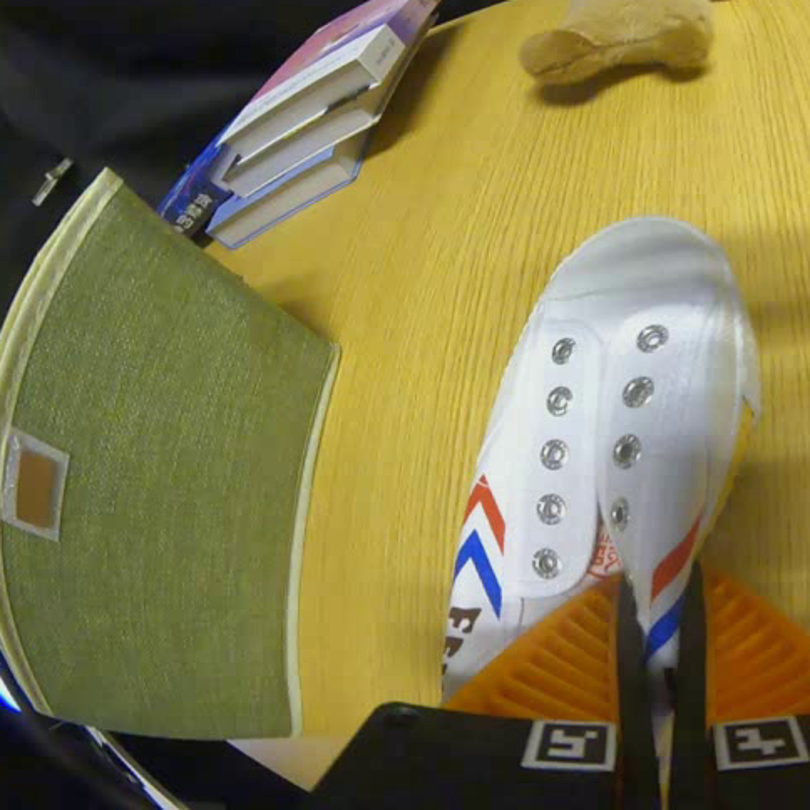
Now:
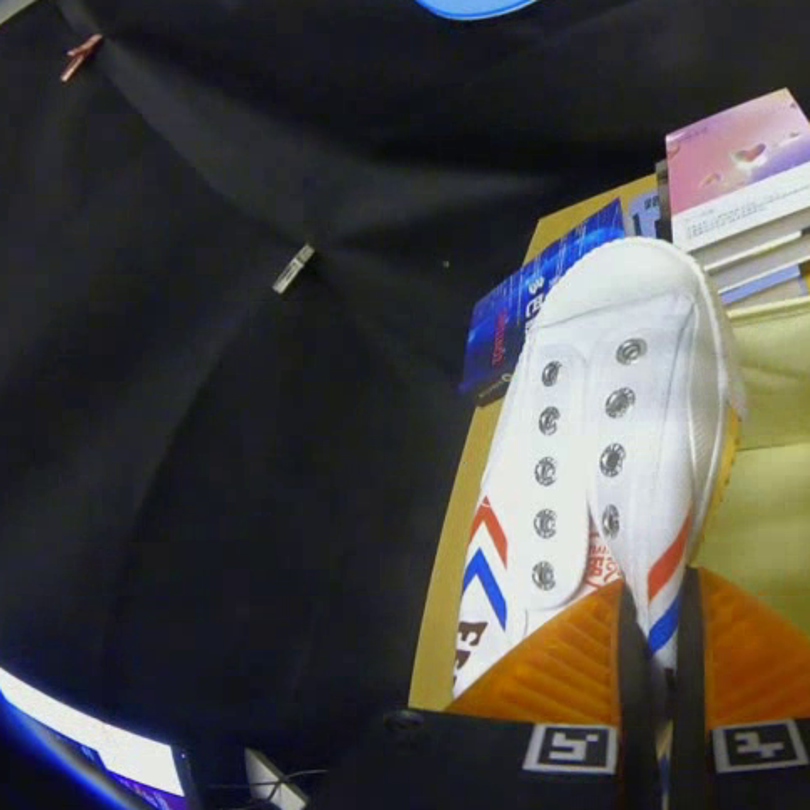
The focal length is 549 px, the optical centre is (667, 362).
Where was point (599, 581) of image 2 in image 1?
moved
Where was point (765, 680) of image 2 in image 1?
on the gripper
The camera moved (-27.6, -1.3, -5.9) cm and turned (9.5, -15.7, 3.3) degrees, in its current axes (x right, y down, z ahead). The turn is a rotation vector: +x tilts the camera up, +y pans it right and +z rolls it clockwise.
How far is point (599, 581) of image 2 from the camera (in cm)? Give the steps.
Same point in image 1: it moved, so can't triangulate
Depth: about 13.4 cm
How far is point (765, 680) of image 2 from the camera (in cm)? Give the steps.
Same point in image 1: it moves with the camera, so can't triangulate
Depth: about 8.9 cm
